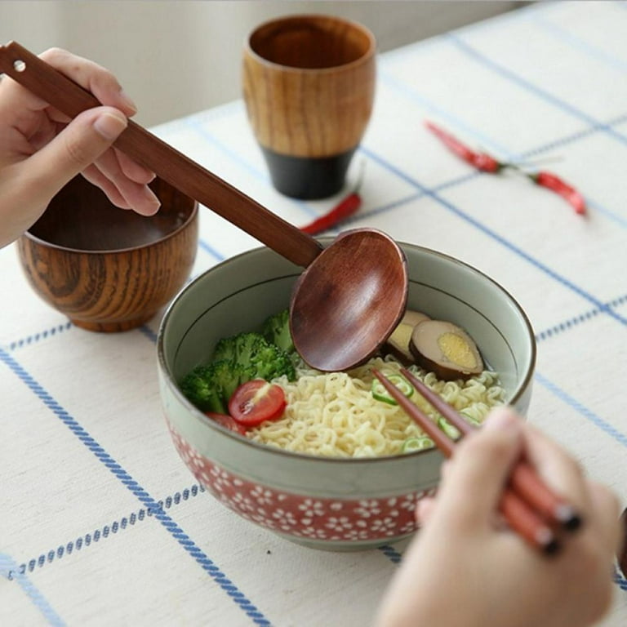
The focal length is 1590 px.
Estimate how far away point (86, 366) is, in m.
0.847
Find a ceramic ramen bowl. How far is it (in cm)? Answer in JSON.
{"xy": [311, 478], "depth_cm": 66.3}
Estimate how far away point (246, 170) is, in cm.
102.6
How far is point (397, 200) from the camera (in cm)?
98.8
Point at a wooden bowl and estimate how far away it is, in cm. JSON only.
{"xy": [109, 256], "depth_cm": 82.1}
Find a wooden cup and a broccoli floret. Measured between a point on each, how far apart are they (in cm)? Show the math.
Wooden cup: at (309, 98), depth ≈ 95.9 cm
Broccoli floret: at (235, 371), depth ≈ 76.5 cm
Gap across the image ≈ 16.2 cm
Depth gap = 95.9 − 76.5 = 19.4 cm
Total distance = √(gap across the image² + depth gap²) = √(16.2² + 19.4²) = 25.3 cm
